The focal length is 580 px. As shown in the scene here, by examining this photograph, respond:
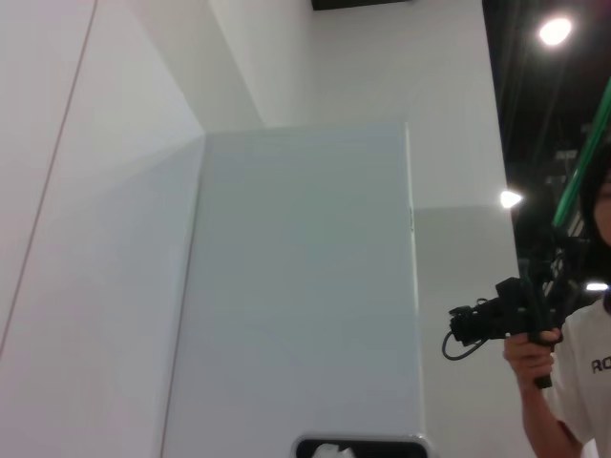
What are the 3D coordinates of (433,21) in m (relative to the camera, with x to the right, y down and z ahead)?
(0.559, -0.876, 2.438)

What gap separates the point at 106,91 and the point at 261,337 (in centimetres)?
42.7

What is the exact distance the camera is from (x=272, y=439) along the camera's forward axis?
842mm

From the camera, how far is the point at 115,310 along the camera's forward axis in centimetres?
78.3

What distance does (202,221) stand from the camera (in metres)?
1.04

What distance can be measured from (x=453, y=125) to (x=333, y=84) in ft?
1.72

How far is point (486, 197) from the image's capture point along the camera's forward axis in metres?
1.99

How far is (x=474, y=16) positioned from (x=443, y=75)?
336mm

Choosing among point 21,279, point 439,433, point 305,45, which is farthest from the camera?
point 305,45

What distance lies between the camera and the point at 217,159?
3.582 ft

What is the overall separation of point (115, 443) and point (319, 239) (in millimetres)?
430

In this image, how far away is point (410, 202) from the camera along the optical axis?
965mm

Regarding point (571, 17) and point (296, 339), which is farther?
point (571, 17)

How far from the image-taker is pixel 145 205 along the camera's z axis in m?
0.88

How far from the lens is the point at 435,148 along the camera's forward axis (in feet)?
6.99

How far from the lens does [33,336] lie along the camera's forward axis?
628mm

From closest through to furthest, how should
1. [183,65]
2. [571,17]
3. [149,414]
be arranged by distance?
[149,414] → [183,65] → [571,17]

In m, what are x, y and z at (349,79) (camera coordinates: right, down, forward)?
(0.205, -0.620, 2.371)

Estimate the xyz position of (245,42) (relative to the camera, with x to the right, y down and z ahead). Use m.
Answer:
(-0.136, -0.483, 1.488)

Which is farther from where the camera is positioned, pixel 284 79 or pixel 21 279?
pixel 284 79

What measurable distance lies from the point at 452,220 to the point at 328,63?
903 millimetres

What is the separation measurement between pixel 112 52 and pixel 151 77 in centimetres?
11.7
